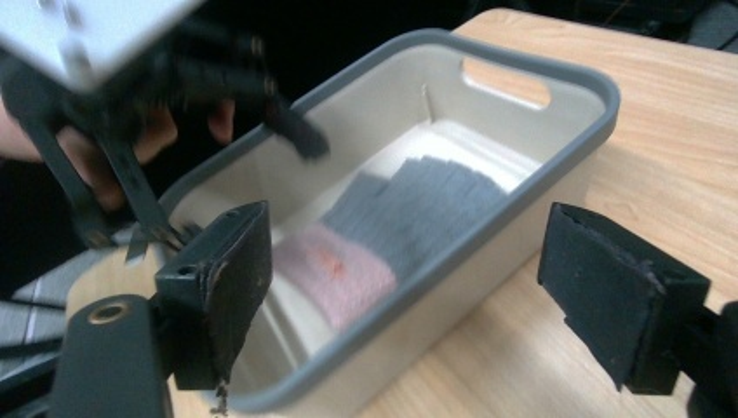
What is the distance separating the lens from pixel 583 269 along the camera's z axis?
0.081m

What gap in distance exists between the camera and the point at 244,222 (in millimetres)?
84

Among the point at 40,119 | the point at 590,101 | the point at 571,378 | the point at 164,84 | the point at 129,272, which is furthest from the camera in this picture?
the point at 129,272

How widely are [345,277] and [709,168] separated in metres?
0.255

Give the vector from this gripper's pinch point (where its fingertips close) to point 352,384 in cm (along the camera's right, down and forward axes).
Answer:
(-1.7, 8.2, 7.8)

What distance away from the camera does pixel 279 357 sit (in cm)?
25.6

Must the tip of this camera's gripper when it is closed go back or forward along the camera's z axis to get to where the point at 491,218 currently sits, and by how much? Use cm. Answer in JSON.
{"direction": "forward", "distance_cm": 6.2}

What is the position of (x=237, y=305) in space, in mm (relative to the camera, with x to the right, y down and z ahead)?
(-27, 20, 77)

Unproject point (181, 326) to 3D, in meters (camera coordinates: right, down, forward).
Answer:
(-0.033, 0.021, 0.066)

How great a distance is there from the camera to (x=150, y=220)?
0.548ft

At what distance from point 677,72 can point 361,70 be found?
269 mm

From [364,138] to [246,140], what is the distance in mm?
108

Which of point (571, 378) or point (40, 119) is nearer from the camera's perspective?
point (40, 119)

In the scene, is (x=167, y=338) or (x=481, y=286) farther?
(x=481, y=286)

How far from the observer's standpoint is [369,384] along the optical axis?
0.675 feet

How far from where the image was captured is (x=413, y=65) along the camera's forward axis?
0.333 m

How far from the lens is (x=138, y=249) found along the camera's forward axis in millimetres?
387

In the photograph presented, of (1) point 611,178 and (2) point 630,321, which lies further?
(1) point 611,178

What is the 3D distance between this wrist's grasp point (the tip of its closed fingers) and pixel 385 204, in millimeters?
176

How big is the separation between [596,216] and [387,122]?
0.927ft

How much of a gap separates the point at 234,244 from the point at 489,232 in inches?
5.23

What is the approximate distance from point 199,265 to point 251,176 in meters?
0.250

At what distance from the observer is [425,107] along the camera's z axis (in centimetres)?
36.1

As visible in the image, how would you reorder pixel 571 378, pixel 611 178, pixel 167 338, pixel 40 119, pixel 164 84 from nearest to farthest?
pixel 167 338 → pixel 40 119 → pixel 164 84 → pixel 571 378 → pixel 611 178

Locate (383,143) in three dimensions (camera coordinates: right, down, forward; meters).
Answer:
(0.015, -0.062, 0.363)

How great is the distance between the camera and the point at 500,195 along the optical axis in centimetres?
26.6

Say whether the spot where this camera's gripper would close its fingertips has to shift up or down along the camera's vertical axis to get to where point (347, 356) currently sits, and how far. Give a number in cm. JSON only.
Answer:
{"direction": "down", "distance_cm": 5.6}
